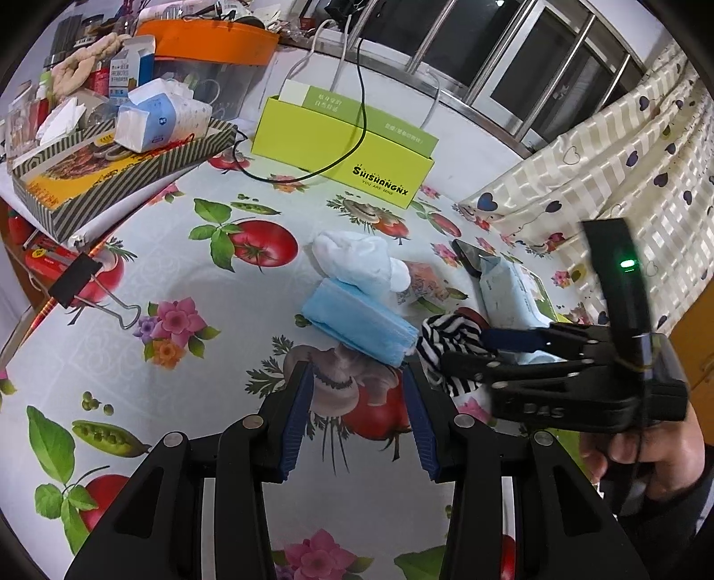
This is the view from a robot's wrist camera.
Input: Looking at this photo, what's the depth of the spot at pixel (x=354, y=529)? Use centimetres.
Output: 12 cm
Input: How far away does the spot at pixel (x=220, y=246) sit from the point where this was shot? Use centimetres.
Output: 22 cm
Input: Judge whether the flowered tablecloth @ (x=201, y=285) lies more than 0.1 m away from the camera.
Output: Yes
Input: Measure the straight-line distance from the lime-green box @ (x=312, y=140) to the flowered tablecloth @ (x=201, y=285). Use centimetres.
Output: 28 cm
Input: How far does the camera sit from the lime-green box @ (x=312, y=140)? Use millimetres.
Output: 349 mm
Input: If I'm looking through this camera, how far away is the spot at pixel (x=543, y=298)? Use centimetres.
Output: 28 cm
